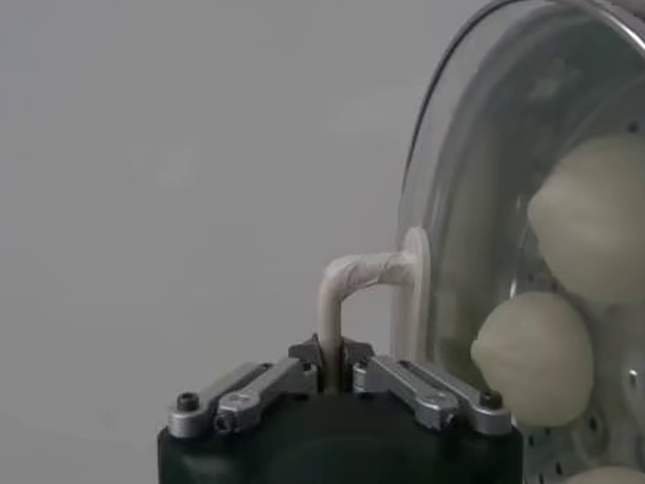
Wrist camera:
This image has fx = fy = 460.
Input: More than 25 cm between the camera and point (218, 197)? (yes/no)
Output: yes
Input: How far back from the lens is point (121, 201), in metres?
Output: Estimated at 0.480 m.
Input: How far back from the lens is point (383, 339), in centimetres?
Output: The camera is 50.4 cm from point (383, 339).
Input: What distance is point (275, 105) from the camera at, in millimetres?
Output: 488 mm from the camera.
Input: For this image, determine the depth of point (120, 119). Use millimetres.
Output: About 478 mm from the camera.
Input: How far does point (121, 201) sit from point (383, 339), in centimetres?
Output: Just about 32.0 cm.
